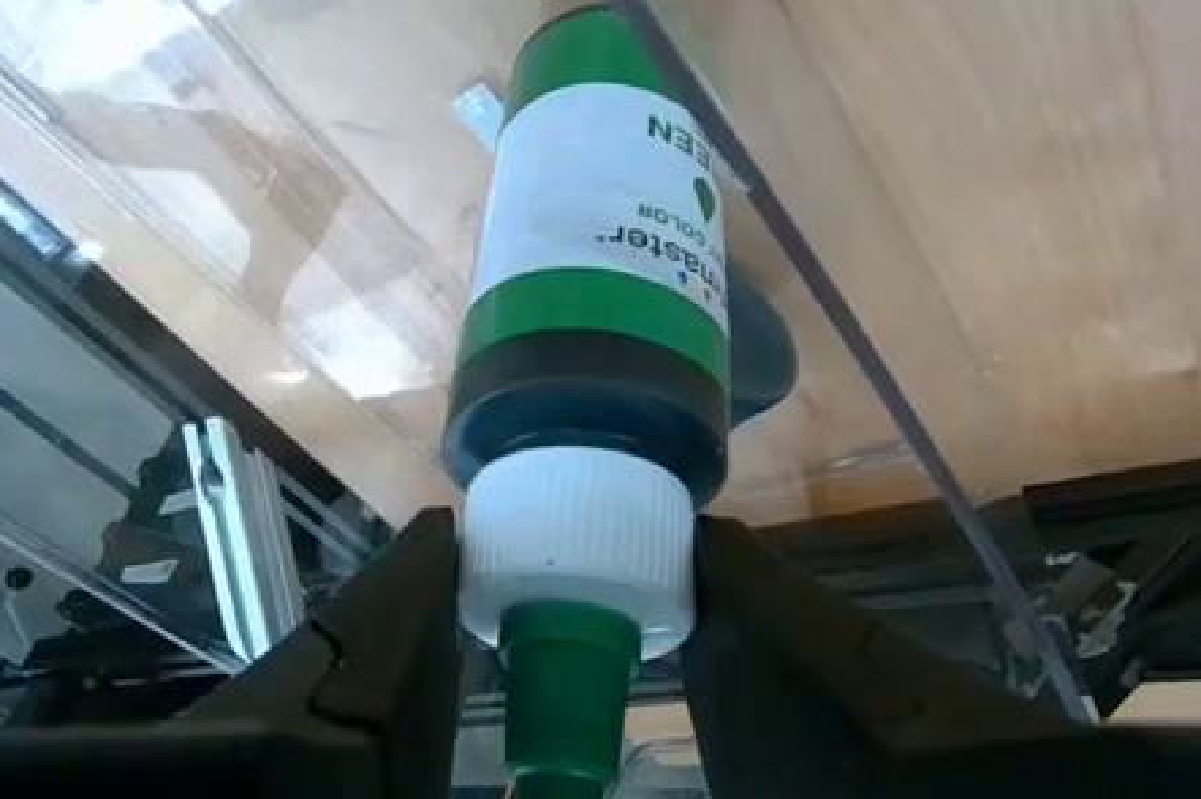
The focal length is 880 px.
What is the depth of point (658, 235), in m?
0.108
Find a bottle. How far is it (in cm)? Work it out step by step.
Pixel: (588, 417)
Endpoints: (446, 426), (726, 466)
Apparent span = √((726 − 446)² + (466 − 426)²) = 283 px
Real span ≈ 3.3 cm
Depth = focal length × real span / apparent span = 880 × 3.3 / 283 = 10.3 cm
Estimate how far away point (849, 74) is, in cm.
15.9
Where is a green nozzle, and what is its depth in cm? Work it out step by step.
Pixel: (569, 642)
Endpoints: (506, 743), (620, 743)
Apparent span = 620 − 506 = 114 px
Real span ≈ 1.1 cm
Depth = focal length × real span / apparent span = 880 × 1.1 / 114 = 8.5 cm
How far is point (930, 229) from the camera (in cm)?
17.9
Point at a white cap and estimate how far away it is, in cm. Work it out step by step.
Pixel: (577, 534)
Endpoints: (462, 546), (692, 556)
Apparent span = √((692 − 462)² + (556 − 546)²) = 230 px
Real span ≈ 2.4 cm
Depth = focal length × real span / apparent span = 880 × 2.4 / 230 = 9.2 cm
